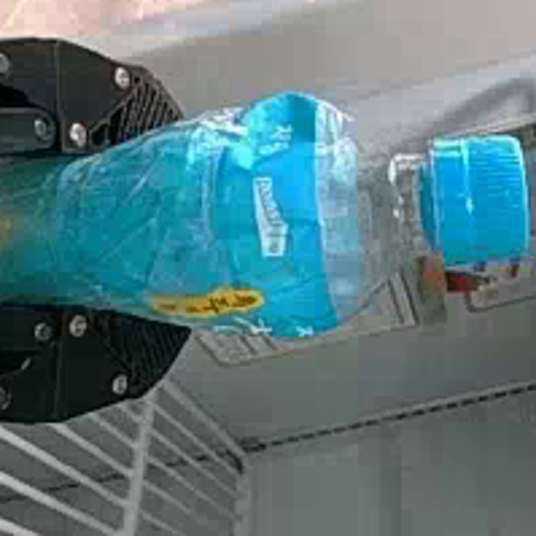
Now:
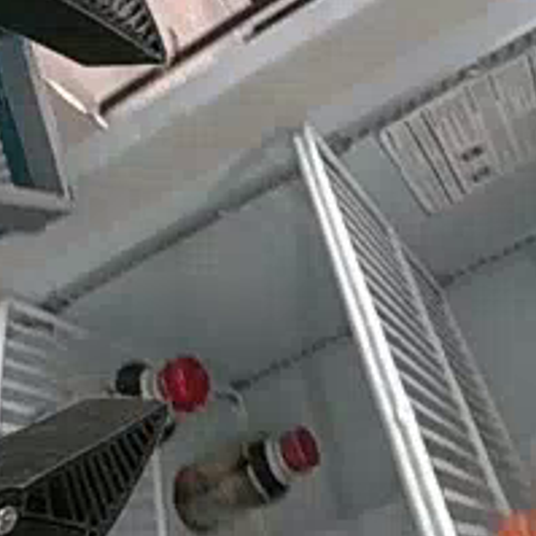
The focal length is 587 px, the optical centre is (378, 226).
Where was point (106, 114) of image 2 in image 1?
hidden
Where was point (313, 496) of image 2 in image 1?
out of view
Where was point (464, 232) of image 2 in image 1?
[278, 397]
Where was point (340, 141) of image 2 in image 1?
hidden
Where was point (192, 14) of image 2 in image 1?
hidden
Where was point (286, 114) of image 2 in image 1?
out of view
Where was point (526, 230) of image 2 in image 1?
[368, 411]
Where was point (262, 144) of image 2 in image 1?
out of view
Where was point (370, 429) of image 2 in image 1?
out of view
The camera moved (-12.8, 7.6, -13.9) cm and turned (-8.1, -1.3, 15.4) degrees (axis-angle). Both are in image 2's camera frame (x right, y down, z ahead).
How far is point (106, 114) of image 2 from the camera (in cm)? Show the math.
Same point in image 1: hidden, so can't triangulate
Depth ≈ 127.2 cm
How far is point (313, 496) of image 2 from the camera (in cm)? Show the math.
Same point in image 1: out of view, so can't triangulate
Depth ≈ 64.5 cm
